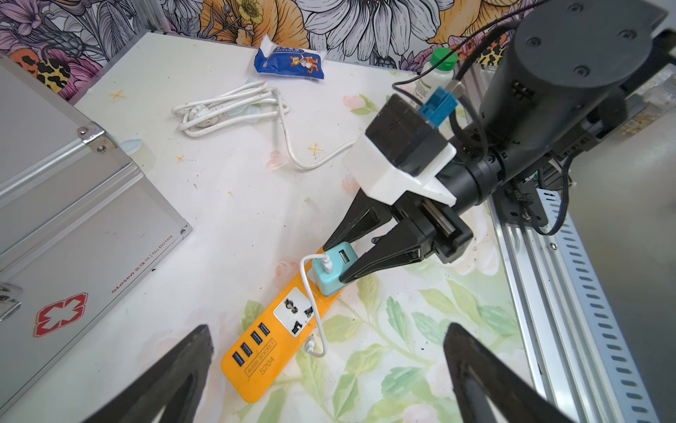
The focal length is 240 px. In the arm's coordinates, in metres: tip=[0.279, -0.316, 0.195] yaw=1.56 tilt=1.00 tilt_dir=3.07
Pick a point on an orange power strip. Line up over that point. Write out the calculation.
Orange power strip: at (270, 351)
Going straight down, the gripper lands at: (315, 347)
Gap right in the image ≈ -0.044 m
Gap up in the image ≈ -0.003 m
Image right, in the arm's axes = (cos(yaw), sin(yaw)) = (cos(1.56), sin(1.56)) = (0.011, 1.000)
Image up, in the arm's axes = (-sin(yaw), cos(yaw)) = (-1.000, 0.011)
Move = gap right × image right + gap up × image up = -0.044 × (0.011, 1.000) + (-0.003) × (-1.000, 0.011) = (0.003, -0.044) m
Target = tip + move = (0.279, -0.316) + (0.003, -0.044) = (0.282, -0.360) m
Length of the move = √(0.003² + (-0.044)²) = 0.044 m
Lined up already (within 0.02 m)? 0.044 ≥ 0.02, so no
